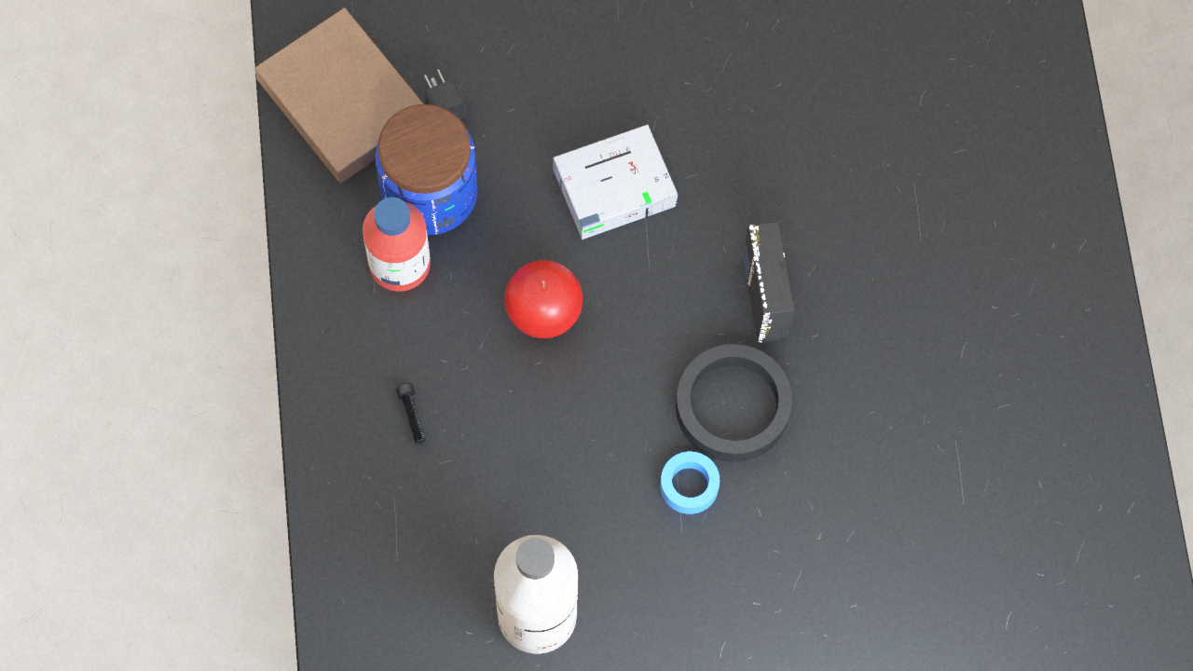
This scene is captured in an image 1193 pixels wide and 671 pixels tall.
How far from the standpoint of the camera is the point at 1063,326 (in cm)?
226.8

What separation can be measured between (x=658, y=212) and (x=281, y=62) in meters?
0.364

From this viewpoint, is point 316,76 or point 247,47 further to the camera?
point 247,47

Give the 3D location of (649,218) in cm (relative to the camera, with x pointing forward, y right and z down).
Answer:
(229.7, 4.7, -10.4)

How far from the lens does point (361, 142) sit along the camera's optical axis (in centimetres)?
228.9

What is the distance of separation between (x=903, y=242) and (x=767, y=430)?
8.80 inches

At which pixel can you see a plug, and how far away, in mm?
(445,96), 2295 mm

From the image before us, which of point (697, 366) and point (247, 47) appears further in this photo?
point (247, 47)

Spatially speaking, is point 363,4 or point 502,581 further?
point 363,4

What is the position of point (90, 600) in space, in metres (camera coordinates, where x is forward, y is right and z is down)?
(2.967, -0.581, 0.305)

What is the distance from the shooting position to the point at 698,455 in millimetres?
2204

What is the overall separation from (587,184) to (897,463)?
36.5 centimetres

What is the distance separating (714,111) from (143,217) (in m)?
1.031

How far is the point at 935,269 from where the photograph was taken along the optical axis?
2.284 m

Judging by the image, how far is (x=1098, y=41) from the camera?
322.6 cm

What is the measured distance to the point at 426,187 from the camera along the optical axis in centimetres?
219.2

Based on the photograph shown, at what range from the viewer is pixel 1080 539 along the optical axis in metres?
2.203

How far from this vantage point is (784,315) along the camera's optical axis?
2200 millimetres
